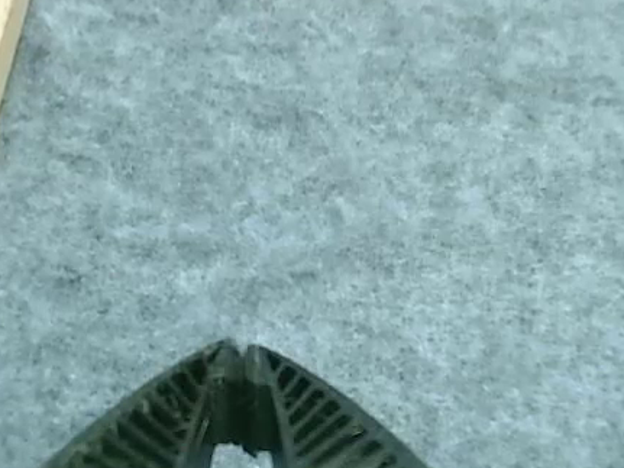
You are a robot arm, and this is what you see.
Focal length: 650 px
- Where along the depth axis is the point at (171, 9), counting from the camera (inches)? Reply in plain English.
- 6.8 inches, roughly.
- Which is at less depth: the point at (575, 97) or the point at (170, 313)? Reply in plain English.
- The point at (170, 313) is in front.
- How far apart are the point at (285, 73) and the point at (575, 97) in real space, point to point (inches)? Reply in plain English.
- Close to 3.0 inches.
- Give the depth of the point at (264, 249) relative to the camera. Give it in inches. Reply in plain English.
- Depth: 6.1 inches.
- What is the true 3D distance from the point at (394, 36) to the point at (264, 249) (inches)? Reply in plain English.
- Close to 2.7 inches.
